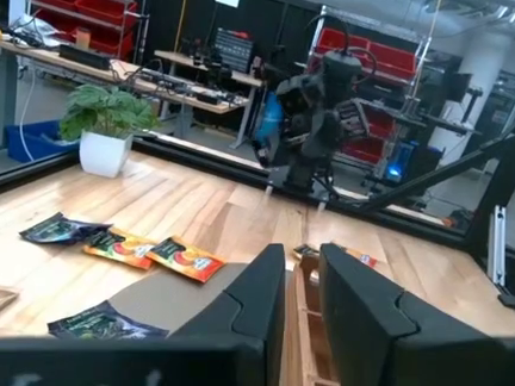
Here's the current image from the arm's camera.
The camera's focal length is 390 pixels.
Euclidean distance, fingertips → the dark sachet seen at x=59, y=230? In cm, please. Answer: 40.3
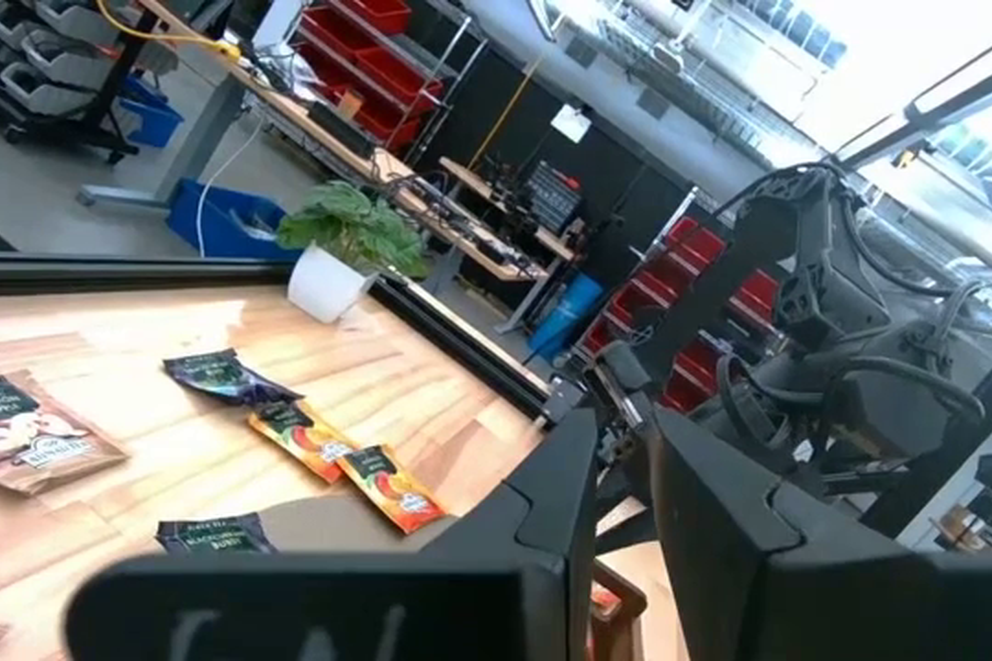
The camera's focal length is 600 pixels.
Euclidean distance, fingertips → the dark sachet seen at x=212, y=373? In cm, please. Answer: 40.8
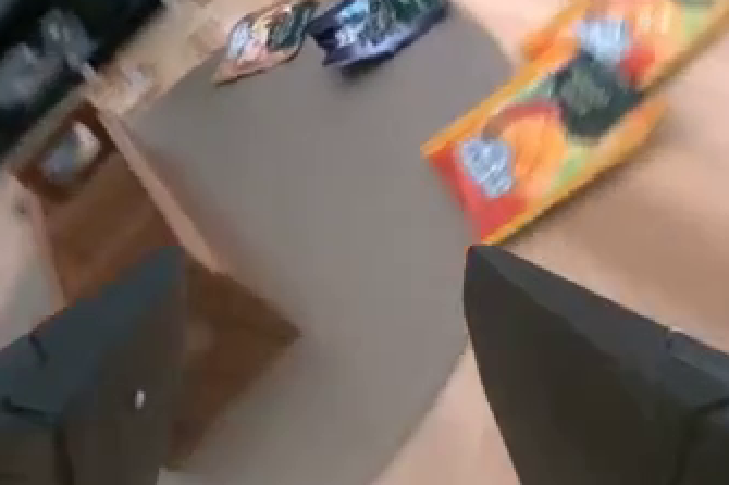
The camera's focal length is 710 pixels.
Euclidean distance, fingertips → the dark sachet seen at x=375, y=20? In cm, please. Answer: 30.1
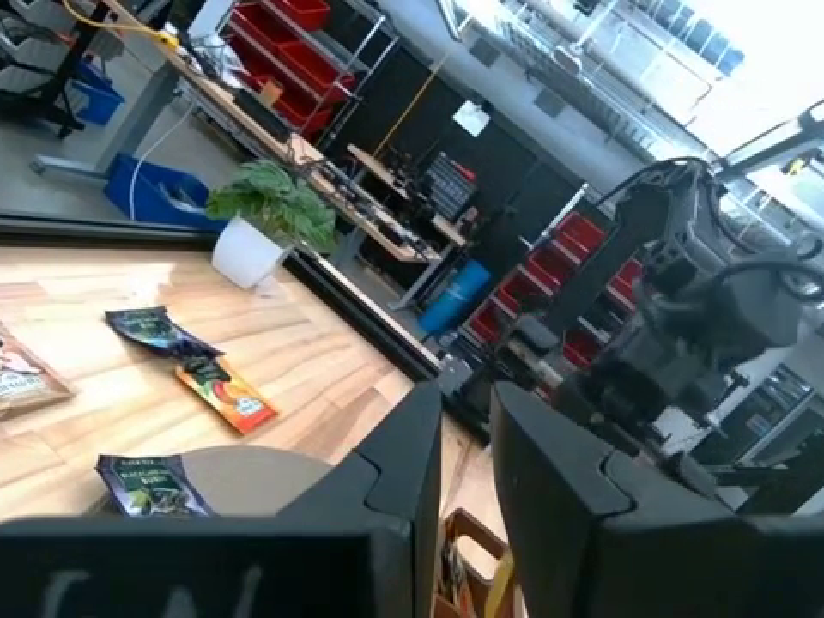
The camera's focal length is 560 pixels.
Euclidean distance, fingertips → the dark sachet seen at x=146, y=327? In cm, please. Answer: 39.6
